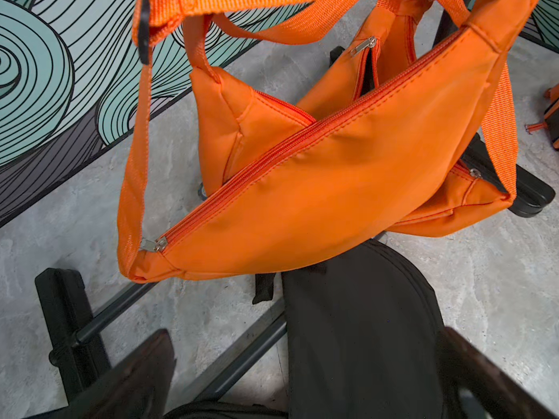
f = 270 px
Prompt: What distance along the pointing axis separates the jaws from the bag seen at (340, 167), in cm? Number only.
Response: 11.9

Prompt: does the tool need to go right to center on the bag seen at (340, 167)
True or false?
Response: true

